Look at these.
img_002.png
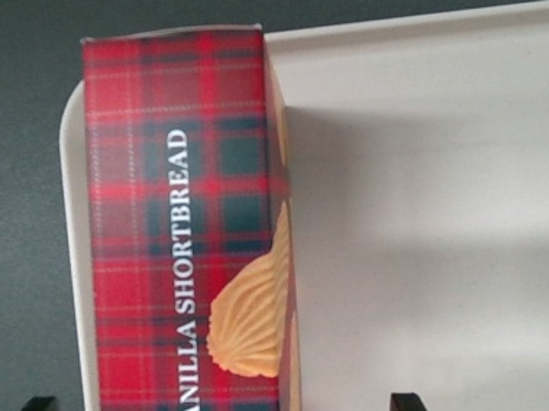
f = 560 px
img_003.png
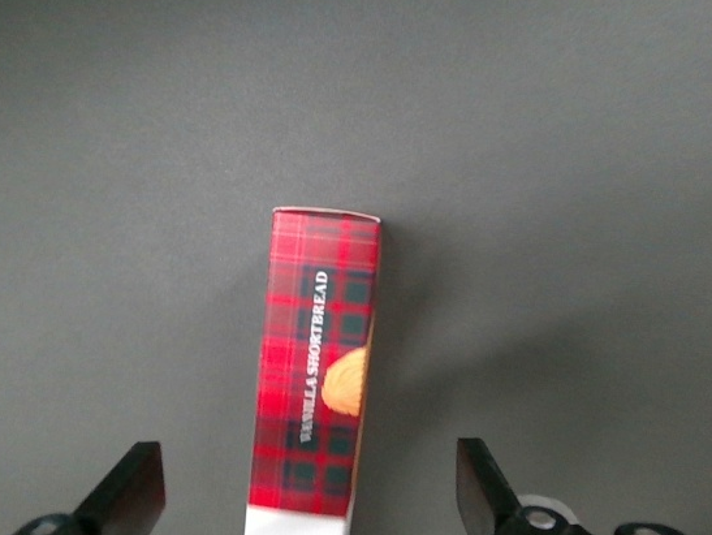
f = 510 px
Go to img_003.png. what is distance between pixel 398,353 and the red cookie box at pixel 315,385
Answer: Estimated: 10.4 centimetres.
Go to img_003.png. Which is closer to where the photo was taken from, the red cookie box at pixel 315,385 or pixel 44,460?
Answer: The red cookie box at pixel 315,385 is closer.
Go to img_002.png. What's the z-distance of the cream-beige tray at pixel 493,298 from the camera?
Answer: The depth is 21.3 centimetres.
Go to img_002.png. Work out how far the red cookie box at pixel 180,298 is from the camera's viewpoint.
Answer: 12.2 centimetres or so.
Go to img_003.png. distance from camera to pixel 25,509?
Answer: I'd say 30.9 centimetres.
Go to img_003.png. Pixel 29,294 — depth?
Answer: I'd say 29.7 centimetres.
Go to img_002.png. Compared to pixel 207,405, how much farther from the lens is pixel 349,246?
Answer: 9.7 centimetres farther.
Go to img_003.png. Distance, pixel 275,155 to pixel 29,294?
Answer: approx 17.2 centimetres
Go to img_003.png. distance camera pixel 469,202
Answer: Looks like 28.2 centimetres.
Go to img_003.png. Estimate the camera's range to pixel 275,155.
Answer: The camera is 28.4 centimetres from pixel 275,155.
